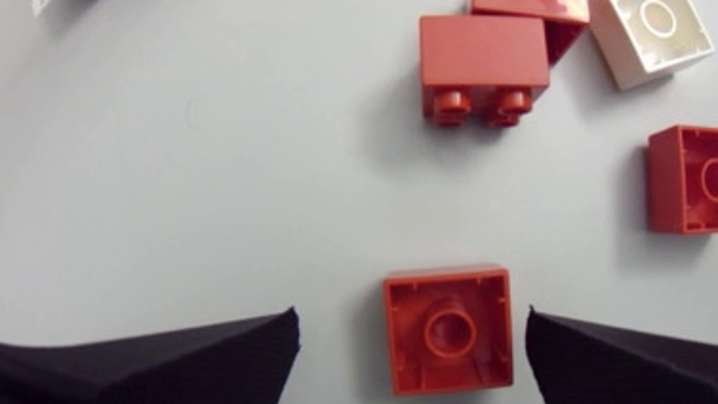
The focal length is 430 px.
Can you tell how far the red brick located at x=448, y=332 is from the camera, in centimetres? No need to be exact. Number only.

11

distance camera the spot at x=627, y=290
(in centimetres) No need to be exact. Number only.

12

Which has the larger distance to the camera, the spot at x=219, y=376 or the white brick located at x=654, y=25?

white brick located at x=654, y=25

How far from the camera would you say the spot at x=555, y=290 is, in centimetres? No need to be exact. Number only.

12

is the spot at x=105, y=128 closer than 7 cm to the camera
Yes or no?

No.

